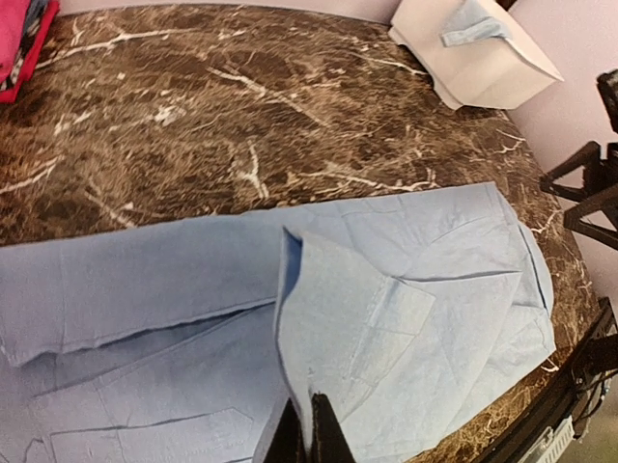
**Of pixel x=150, y=242 and pixel x=429, y=285, which sits deeper in the scene?**
pixel x=429, y=285

**Check whether pixel x=449, y=90 lies at a greater depth than pixel x=444, y=230. True or false?**
true

**Say the depth of pixel x=174, y=422. Measure in centimeters. Digits only.**
20.2

**What distance separates pixel x=444, y=230 from pixel x=449, y=90 (centimeters)? Digits only.**
28.1

**20 centimetres: is pixel x=298, y=182 farther than that from the camera? True or false?**
true

**Tell me the distance from the camera to pixel x=521, y=446. Measure in centimeters. Digits only.**
29.5

